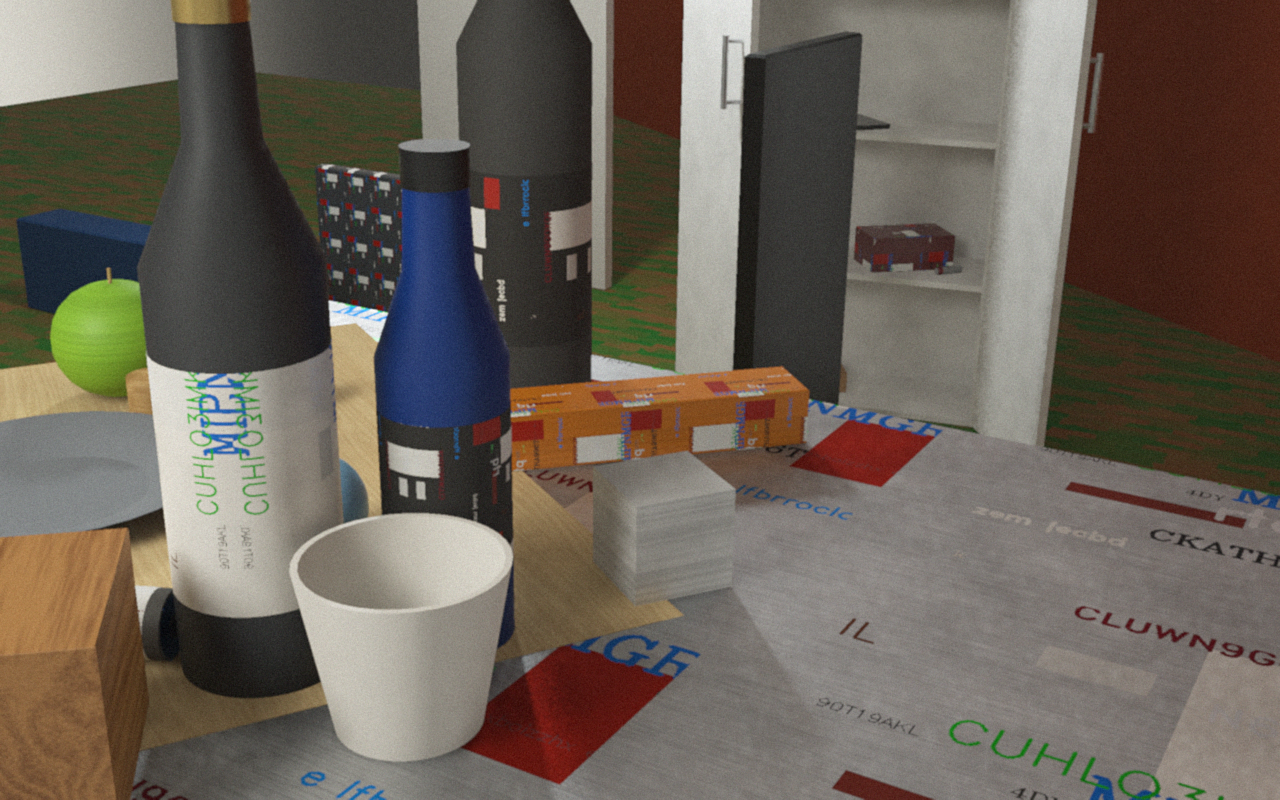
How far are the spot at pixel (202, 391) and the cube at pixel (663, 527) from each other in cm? 23.4cm
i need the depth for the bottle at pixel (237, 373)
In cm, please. 58.3cm
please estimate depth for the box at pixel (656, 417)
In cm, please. 88.4cm
